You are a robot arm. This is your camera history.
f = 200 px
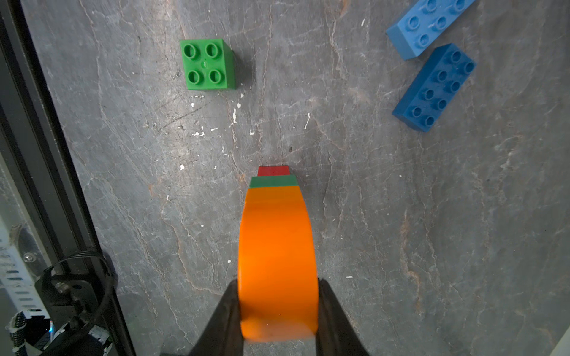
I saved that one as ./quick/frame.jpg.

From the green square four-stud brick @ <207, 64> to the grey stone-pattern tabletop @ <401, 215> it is 25.7 cm.
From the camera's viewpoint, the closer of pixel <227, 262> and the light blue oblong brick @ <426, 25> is the light blue oblong brick @ <426, 25>.
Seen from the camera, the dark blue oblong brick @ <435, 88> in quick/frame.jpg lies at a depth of 18.0 cm.
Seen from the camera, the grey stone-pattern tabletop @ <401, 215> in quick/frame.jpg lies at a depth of 24.5 cm.
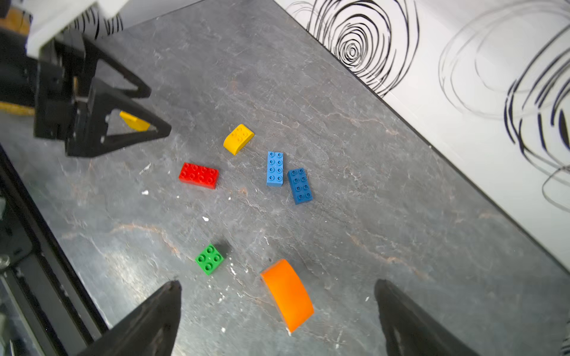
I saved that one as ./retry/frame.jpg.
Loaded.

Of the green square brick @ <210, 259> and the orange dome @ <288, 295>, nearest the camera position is the orange dome.
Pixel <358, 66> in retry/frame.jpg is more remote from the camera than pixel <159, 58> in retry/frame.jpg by 10.5 cm.
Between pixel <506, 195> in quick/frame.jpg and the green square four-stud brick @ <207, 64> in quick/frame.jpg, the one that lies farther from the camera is pixel <506, 195> in quick/frame.jpg.
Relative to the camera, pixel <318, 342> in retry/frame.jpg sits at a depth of 32.5 cm.
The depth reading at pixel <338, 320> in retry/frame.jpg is 34.1 cm.
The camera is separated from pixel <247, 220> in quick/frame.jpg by 9.2 cm.
